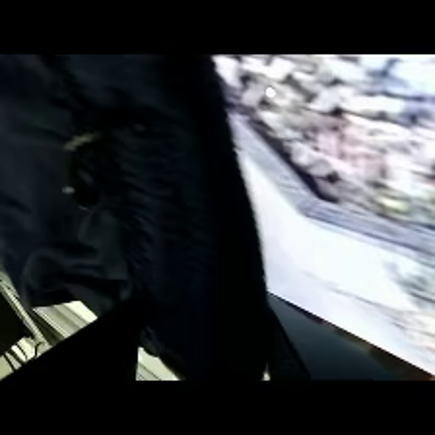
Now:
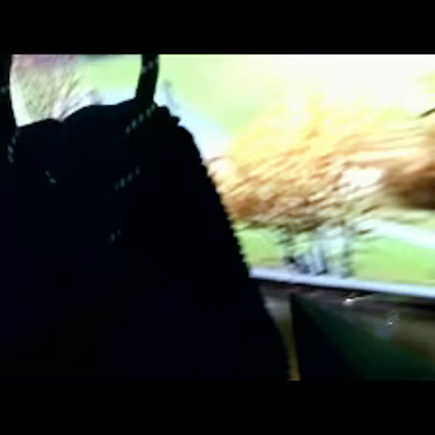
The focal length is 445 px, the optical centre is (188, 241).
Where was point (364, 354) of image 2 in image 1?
on the gripper
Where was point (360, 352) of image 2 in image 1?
on the gripper
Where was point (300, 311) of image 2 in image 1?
on the gripper
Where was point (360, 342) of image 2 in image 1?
on the gripper
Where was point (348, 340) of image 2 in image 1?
on the gripper
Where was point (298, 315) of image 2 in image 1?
on the gripper
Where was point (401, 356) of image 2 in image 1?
on the gripper
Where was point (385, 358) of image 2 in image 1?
on the gripper
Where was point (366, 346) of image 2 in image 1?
on the gripper
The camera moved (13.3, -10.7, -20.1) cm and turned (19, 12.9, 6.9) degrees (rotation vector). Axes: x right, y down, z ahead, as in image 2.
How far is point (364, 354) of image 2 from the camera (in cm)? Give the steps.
In image 1: it moves with the camera, so can't triangulate
Depth by eye ~ 11.6 cm
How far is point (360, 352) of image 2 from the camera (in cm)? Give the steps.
In image 1: it moves with the camera, so can't triangulate
Depth by eye ~ 11.7 cm
